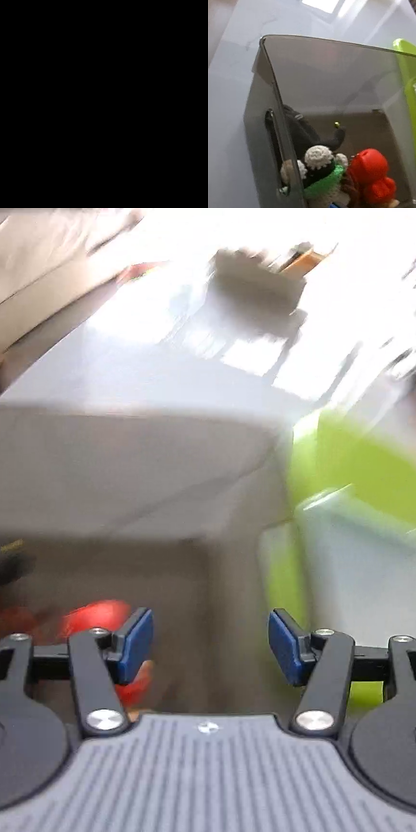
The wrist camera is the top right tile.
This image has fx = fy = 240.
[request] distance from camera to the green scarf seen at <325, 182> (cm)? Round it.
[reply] 23cm
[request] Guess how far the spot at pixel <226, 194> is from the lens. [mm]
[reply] 259mm
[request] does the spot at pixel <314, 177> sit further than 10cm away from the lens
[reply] Yes
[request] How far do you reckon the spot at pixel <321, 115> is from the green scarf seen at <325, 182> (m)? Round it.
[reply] 0.16m
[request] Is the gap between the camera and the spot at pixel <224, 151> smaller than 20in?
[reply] Yes
